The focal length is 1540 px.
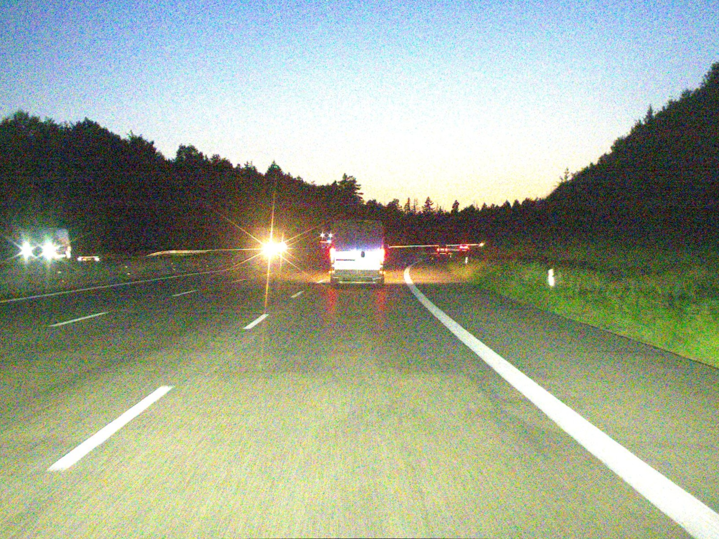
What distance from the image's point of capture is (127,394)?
52.4ft

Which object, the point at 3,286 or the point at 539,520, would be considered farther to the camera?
the point at 3,286

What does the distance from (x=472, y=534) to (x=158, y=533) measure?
1705 mm

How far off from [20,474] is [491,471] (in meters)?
3.22

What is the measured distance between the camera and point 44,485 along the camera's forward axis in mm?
9892

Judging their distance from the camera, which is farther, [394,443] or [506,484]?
[394,443]

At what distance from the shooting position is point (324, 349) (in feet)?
76.2

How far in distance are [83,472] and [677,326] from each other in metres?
16.7

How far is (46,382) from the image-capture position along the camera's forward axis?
17.1 metres

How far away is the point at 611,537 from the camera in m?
8.30

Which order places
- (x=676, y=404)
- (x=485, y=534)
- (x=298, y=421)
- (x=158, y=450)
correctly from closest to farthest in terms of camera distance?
(x=485, y=534)
(x=158, y=450)
(x=298, y=421)
(x=676, y=404)

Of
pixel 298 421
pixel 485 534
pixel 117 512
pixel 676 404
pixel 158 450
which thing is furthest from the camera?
pixel 676 404

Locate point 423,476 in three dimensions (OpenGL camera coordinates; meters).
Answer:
(0.43, -1.40, -10.46)

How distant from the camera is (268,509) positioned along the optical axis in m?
9.10

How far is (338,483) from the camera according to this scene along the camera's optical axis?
1018 centimetres

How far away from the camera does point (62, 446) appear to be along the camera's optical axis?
11843 mm

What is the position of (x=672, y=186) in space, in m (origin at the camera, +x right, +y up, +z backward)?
(14.37, 3.78, -70.66)

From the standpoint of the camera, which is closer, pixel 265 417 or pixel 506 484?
pixel 506 484

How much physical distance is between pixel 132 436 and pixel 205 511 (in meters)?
3.60

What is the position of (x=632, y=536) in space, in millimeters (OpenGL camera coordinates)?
(1485, -1441, -8370)

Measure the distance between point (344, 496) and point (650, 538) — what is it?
212 cm

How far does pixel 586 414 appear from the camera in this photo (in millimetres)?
14579

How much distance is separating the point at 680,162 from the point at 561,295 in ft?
134
